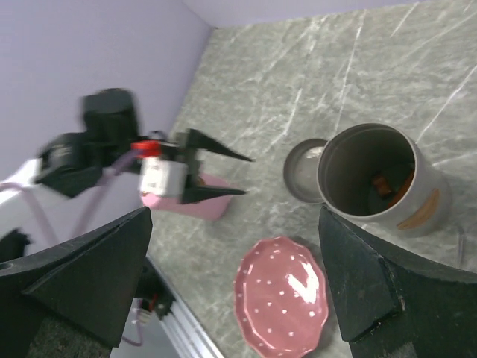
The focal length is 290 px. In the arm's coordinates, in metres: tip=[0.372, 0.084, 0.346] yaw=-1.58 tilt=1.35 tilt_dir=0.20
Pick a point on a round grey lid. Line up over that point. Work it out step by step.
Round grey lid: pixel (300, 167)
Going straight down, the gripper lands at: (419, 263)
Gap right in the picture ≈ -0.166 m
Gap up in the picture ≈ 0.185 m
Picture right, in the arm's axes = (cos(yaw), sin(yaw)) = (cos(-1.58), sin(-1.58)) = (-0.009, -1.000)
Picture up, in the arm's axes = (-sin(yaw), cos(yaw)) = (1.000, -0.009)
Move = gap right * picture right + gap up * picture up = -0.166 * (-0.009, -1.000) + 0.185 * (1.000, -0.009) = (0.186, 0.164) m
Target = tip + move = (0.372, 0.084) + (0.186, 0.164) = (0.558, 0.248) m
Length of the move = sqrt(0.186^2 + 0.164^2) = 0.248 m
Already lined up (within 0.02 m)? 0.248 >= 0.02, so no
